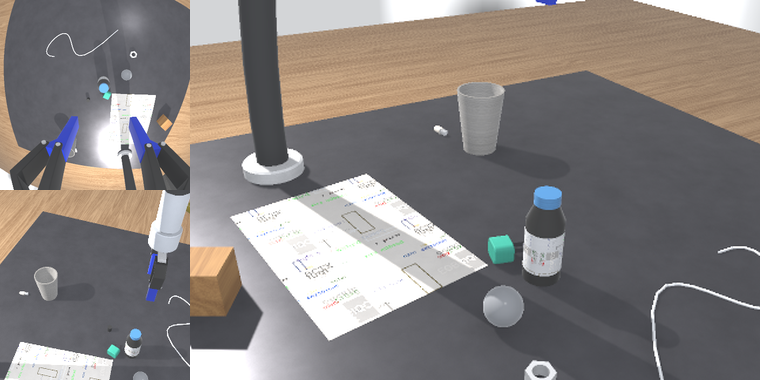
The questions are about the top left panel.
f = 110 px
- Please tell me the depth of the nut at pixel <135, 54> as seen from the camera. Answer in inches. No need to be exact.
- 15 in.
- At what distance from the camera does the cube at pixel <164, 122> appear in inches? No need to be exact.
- 17 in.
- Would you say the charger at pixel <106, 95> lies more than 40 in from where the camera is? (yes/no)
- No.
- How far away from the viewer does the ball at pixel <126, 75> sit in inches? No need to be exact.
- 15 in.
